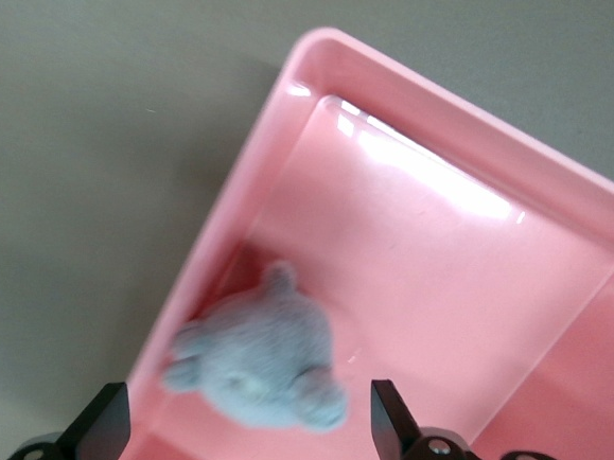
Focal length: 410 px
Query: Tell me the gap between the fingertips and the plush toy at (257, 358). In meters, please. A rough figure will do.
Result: Close to 0.07 meters.
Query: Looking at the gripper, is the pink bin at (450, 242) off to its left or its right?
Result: I'd say right.
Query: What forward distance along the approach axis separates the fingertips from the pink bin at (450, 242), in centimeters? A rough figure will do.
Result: Still 11 centimeters.
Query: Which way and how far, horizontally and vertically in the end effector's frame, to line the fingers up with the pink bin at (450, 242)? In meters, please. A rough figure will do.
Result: Shift 0.12 meters right and 0.05 meters up.
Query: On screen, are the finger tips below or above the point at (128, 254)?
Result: In the picture, the finger tips are below the point at (128, 254).
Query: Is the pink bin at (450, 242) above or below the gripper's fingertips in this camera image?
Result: The pink bin at (450, 242) appears above the gripper's fingertips in the camera image.
